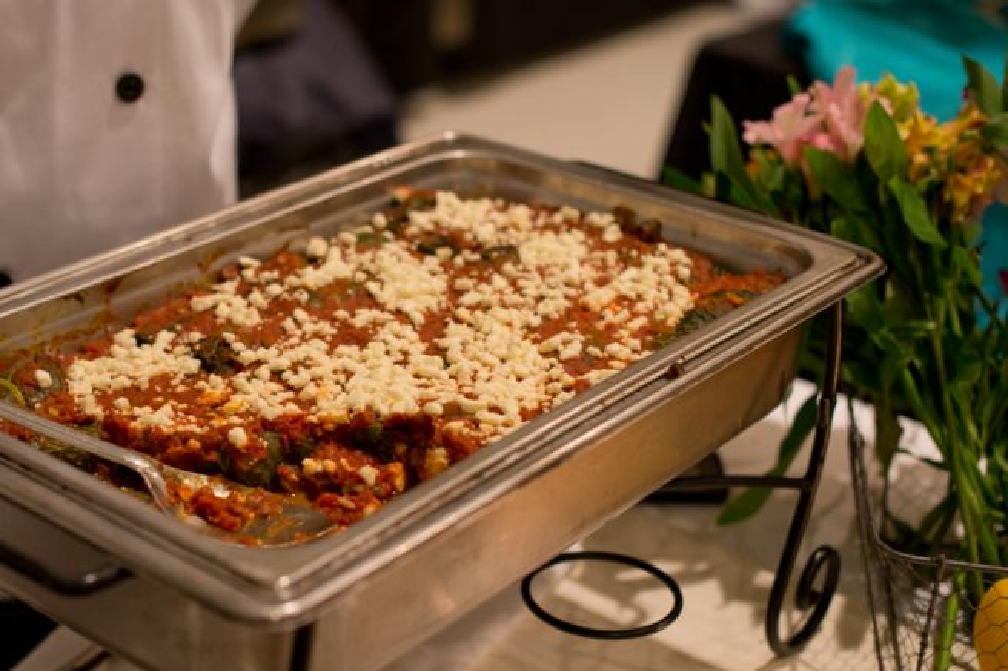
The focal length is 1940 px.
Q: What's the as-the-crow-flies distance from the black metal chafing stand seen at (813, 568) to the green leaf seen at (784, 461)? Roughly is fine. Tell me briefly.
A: ~0.1m
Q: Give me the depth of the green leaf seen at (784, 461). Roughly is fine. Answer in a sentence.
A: I'd say 1.4m.
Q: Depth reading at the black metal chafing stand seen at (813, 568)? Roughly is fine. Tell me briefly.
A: 1.3m.
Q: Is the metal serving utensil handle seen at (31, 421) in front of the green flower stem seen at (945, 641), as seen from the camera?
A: Yes
